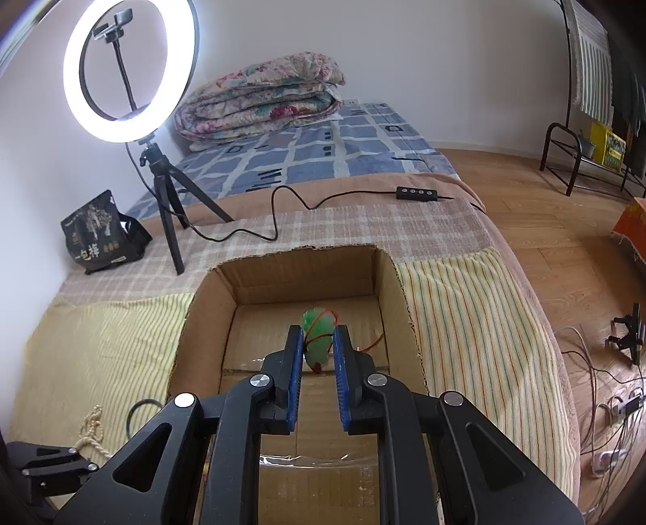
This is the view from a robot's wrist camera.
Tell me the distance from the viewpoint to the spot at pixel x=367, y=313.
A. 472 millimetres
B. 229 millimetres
B.
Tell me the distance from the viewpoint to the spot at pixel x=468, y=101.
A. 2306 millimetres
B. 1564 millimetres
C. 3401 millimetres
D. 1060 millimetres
D.
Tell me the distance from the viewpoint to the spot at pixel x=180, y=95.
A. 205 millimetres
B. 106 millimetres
A.
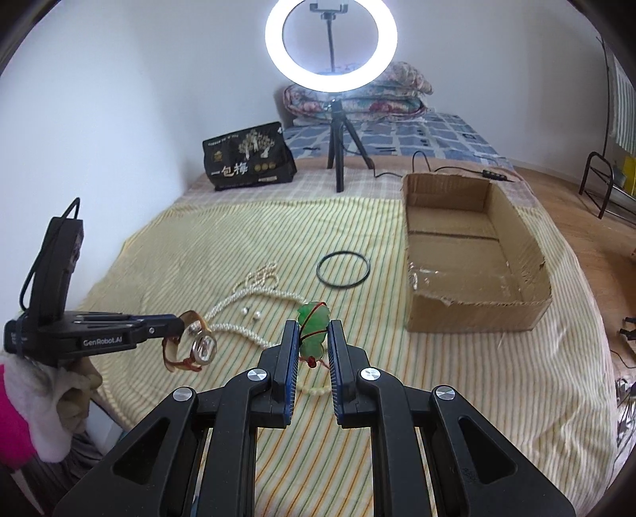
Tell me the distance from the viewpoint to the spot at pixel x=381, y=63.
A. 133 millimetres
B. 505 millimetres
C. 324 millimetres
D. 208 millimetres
C.
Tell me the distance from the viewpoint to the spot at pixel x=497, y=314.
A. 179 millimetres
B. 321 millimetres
A.
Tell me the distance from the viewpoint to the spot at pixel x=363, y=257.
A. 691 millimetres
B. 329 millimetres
B.
